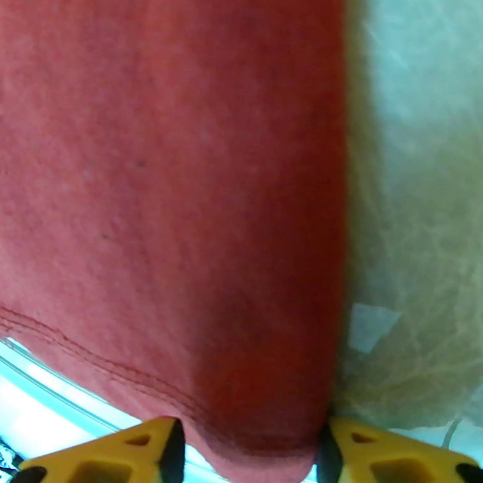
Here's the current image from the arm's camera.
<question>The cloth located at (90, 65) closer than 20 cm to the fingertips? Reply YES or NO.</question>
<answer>YES</answer>
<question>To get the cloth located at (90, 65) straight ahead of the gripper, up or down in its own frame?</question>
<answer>up</answer>
